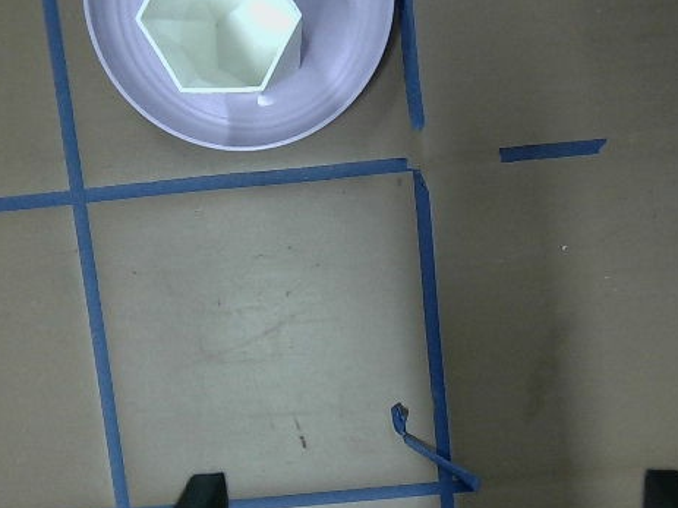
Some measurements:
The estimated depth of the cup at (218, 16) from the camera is 17.9in.
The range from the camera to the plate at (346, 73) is 17.7in.
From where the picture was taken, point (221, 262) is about 19.2in away.
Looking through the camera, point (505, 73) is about 17.7in away.
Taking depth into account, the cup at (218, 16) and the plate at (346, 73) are 3.7in apart.
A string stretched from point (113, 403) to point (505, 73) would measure 14.4in.
